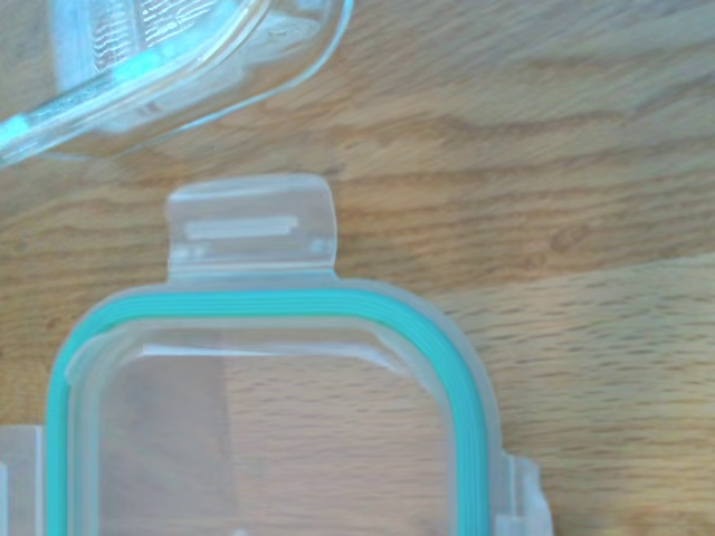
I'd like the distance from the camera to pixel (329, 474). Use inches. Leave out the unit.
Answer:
6.8
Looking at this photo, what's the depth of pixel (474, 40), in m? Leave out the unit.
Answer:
0.160
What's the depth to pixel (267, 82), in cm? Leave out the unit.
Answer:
18.5
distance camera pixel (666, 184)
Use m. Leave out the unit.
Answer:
0.141
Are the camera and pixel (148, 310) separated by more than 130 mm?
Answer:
yes
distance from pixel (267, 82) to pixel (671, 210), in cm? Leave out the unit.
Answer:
10.8
